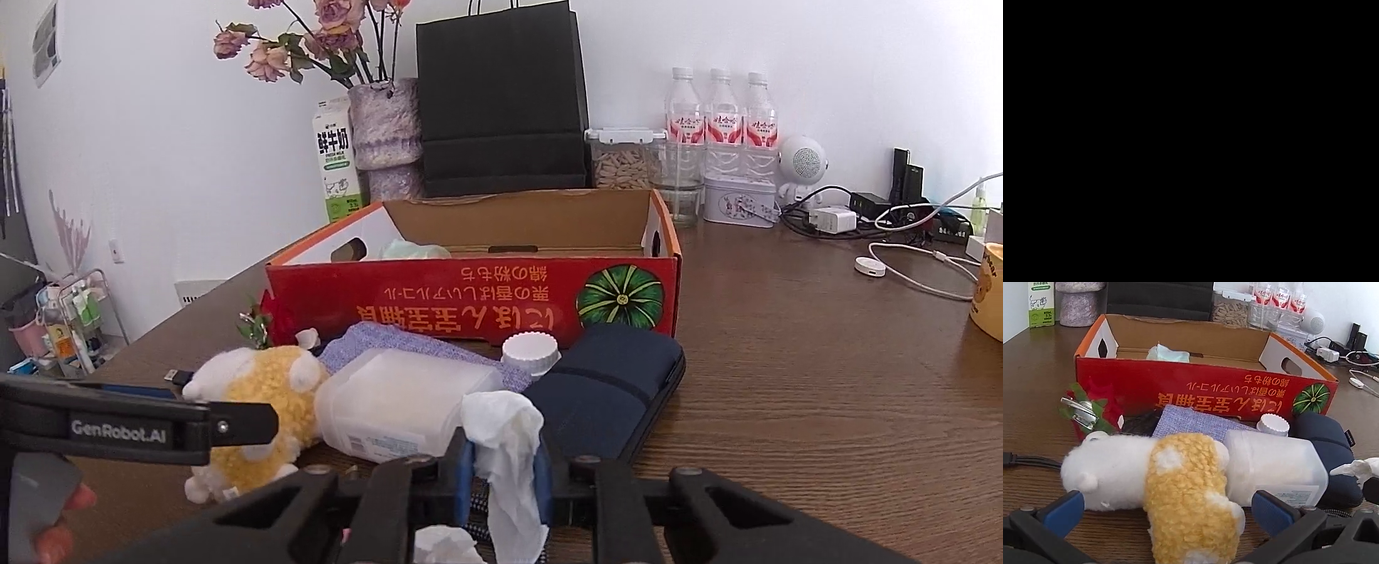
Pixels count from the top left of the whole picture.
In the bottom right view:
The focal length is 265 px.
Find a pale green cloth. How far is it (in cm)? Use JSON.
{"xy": [1169, 353], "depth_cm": 33.0}
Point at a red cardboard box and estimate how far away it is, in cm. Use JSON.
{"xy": [1206, 392], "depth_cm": 28.8}
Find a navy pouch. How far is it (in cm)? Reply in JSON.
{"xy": [1329, 434], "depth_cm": 26.3}
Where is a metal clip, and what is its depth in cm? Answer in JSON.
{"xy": [1084, 415], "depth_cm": 23.4}
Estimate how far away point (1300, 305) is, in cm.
66.1
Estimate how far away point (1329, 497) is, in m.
0.20
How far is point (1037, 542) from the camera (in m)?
0.07
